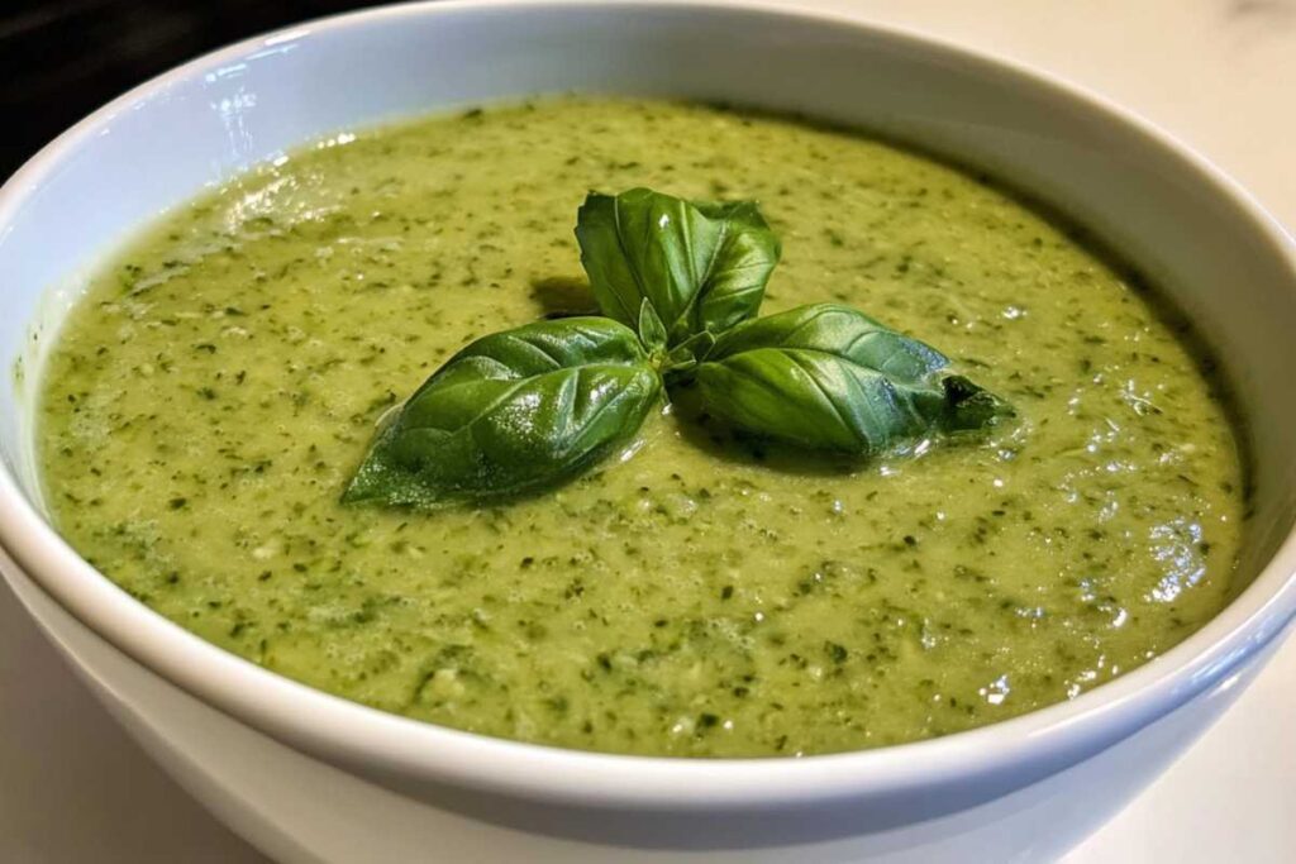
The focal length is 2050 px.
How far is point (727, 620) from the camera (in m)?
0.225
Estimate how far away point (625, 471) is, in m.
0.245
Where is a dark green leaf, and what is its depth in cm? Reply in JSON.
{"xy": [510, 416], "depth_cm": 23.1}
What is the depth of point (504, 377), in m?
0.234
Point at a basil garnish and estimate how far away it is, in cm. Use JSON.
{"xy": [648, 349], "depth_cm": 25.2}
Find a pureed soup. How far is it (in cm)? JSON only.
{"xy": [666, 518], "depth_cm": 23.8}
